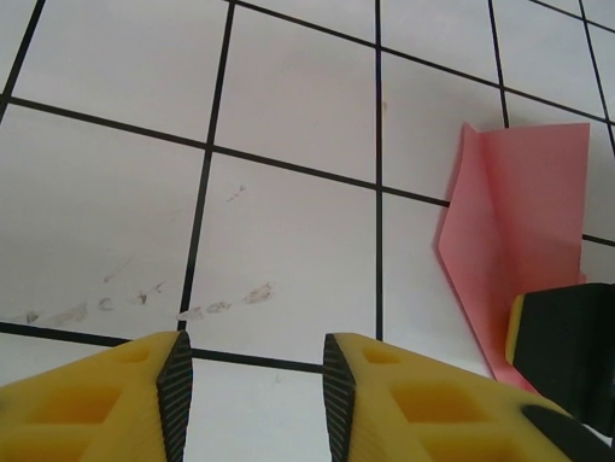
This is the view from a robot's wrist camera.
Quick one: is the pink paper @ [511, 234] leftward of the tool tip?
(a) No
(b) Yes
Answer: a
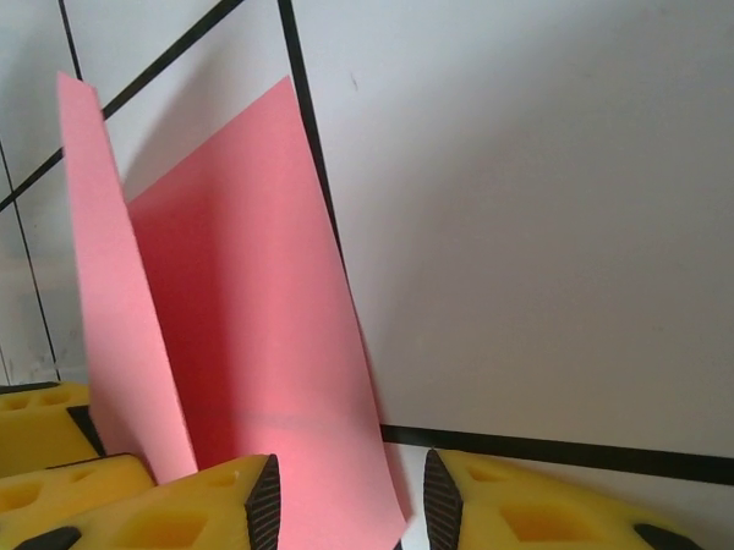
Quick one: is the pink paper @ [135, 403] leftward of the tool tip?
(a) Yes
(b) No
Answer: a
